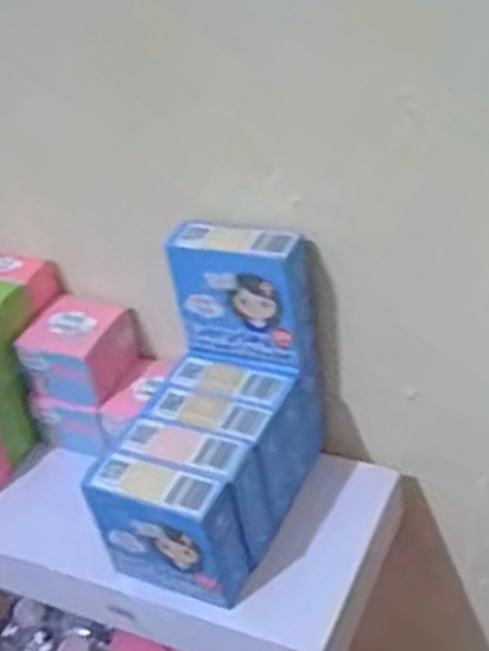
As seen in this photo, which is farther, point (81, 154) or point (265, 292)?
point (81, 154)

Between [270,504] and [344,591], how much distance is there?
6.8 centimetres

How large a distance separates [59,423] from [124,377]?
0.201 ft

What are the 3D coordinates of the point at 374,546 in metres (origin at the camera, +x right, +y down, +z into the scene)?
(0.082, 0.140, 0.571)

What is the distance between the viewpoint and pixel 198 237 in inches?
22.17

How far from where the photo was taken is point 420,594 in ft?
2.526

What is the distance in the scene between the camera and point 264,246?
53.5 cm

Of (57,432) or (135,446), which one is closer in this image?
(135,446)

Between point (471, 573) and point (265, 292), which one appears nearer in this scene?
point (265, 292)

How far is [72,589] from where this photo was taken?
0.589 meters

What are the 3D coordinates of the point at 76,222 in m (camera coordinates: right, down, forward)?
(-0.140, -0.086, 0.742)

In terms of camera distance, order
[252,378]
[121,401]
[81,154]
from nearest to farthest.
[252,378], [121,401], [81,154]

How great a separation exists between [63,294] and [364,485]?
259 mm

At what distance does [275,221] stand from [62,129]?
8.94 inches

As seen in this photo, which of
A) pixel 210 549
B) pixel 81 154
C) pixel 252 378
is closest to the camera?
pixel 210 549

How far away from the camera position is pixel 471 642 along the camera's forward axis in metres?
0.765

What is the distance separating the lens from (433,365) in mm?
566

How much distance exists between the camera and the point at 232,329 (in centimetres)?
57.6

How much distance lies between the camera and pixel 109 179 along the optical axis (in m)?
0.736

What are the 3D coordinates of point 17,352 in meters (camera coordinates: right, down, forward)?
(-0.159, 0.019, 0.628)

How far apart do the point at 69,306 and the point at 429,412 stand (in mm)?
273

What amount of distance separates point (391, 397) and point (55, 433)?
0.808 ft

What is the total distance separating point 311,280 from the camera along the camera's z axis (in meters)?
0.561
